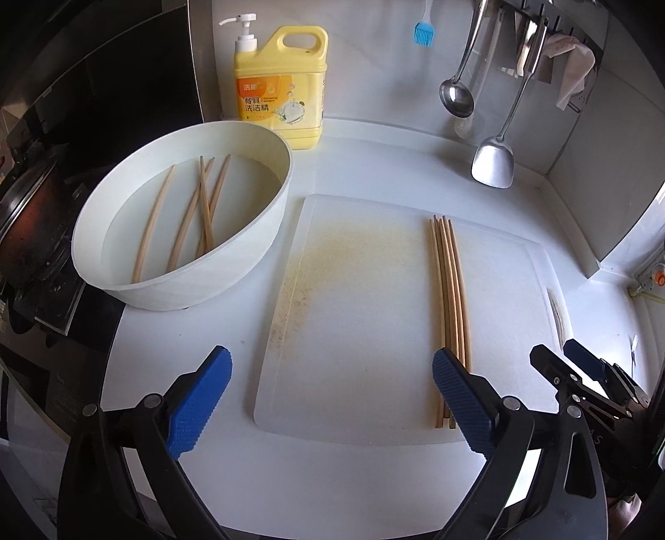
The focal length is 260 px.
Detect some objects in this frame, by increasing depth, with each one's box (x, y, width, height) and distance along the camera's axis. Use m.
1. blue silicone brush: [165, 346, 67, 114]; 0.071 m
2. wooden chopstick: [430, 216, 17, 213]; 0.188 m
3. white cutting board: [254, 195, 318, 249]; 0.220 m
4. wooden chopstick: [167, 157, 48, 115]; 0.230 m
5. wooden chopstick: [132, 164, 44, 119]; 0.276 m
6. yellow detergent bottle: [219, 13, 109, 137]; 0.291 m
7. metal ladle: [440, 0, 49, 118]; 0.292 m
8. white plastic basin: [72, 121, 220, 190]; 0.311 m
9. metal ladle: [471, 17, 77, 171]; 0.365 m

